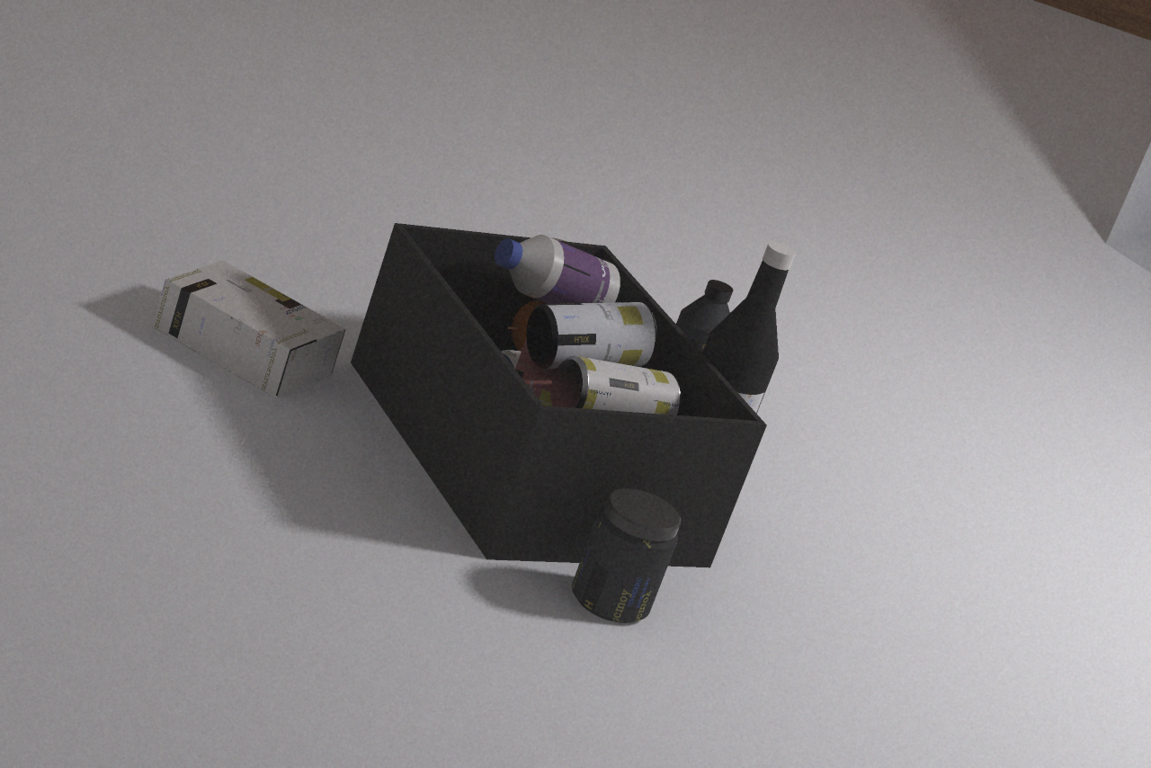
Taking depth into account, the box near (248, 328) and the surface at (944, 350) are 109 cm apart.
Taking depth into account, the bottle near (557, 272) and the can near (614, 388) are 18 cm apart.
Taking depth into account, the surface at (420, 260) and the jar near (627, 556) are 42 cm apart.
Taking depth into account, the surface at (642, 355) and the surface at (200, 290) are 46 cm apart.
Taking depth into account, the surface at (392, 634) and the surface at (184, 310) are 53 cm apart.
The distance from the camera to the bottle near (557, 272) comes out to 275 cm.
